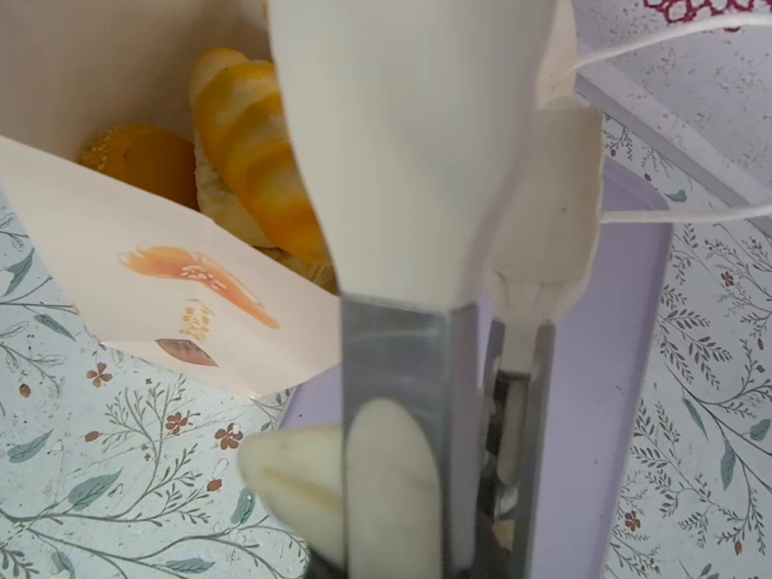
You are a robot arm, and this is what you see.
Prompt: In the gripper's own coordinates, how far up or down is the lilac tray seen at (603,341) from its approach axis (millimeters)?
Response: 199 down

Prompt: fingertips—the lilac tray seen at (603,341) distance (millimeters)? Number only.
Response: 417

